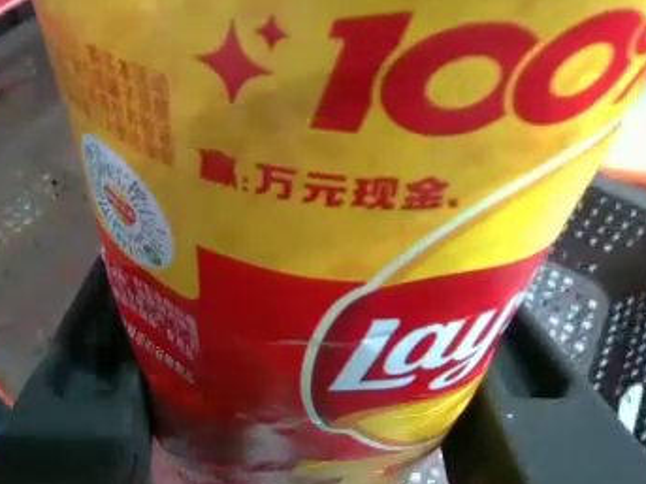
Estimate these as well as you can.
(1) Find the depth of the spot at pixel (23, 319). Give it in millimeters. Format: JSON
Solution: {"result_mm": 422}
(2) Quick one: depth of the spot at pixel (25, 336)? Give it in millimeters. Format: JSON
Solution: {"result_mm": 414}
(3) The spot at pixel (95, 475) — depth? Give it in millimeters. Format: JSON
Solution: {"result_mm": 69}
